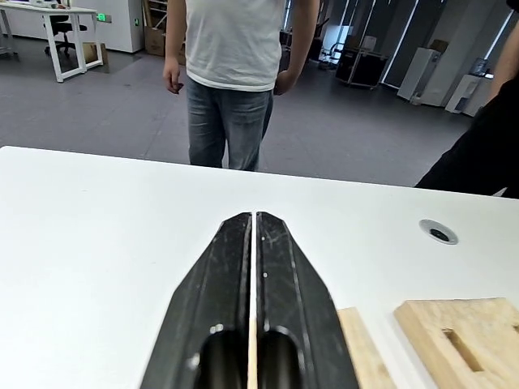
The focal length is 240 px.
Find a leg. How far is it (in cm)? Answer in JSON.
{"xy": [204, 121], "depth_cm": 92.1}
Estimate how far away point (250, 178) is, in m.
0.40
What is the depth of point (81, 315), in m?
0.20
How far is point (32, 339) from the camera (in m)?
0.18
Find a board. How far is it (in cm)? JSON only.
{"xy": [464, 339], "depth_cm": 21.2}
